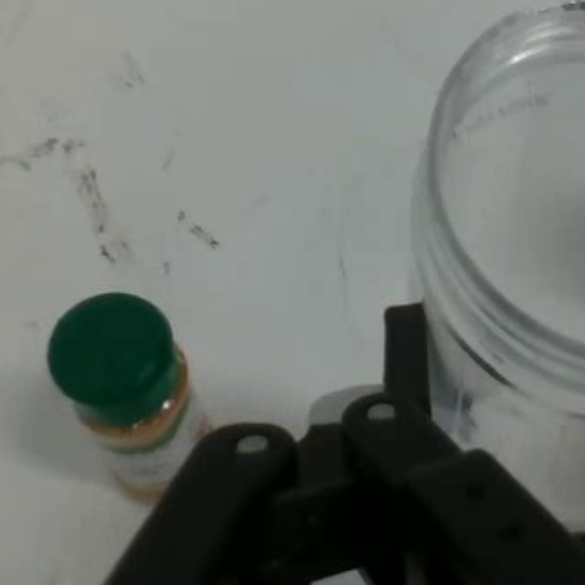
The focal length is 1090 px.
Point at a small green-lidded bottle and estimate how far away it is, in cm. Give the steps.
Location: (116, 363)
Opposite edges: (84, 421), (183, 358)
Apparent size = √((183 − 84)² + (421 − 358)²) = 117 px
Actual size ≈ 3.4 cm
Distance = focal length × actual size ÷ apparent size = 1090 × 3.4 ÷ 117 = 31.7 cm
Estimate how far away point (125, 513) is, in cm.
40.3
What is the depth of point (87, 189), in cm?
47.7
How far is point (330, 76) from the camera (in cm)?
51.1
